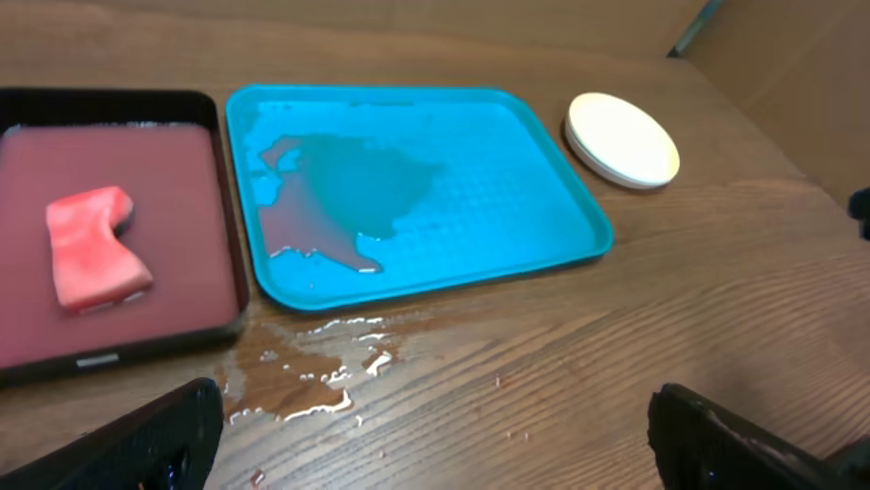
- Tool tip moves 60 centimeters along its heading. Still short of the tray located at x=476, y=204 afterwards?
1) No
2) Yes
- 1) No
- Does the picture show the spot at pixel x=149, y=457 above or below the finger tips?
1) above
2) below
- 2) below
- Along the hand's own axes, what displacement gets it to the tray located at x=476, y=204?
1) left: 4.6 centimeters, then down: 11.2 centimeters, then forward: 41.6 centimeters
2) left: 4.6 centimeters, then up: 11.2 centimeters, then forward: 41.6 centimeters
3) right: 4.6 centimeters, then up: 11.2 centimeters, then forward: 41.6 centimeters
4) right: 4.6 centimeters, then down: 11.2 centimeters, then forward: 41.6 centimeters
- 4) right: 4.6 centimeters, then down: 11.2 centimeters, then forward: 41.6 centimeters
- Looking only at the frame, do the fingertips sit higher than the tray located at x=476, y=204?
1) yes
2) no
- 2) no
